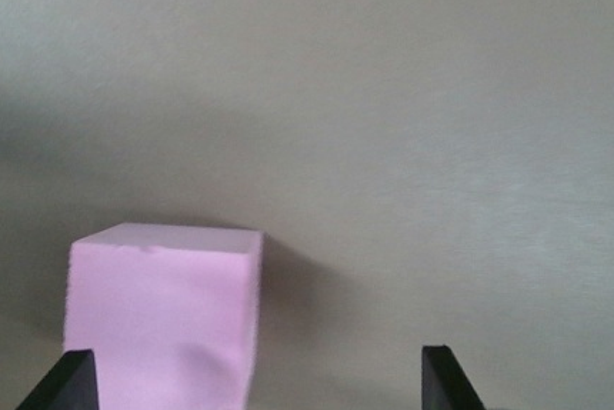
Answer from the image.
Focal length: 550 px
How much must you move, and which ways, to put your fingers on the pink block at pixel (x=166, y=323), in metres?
left by 0.033, up by 0.000 and forward by 0.022
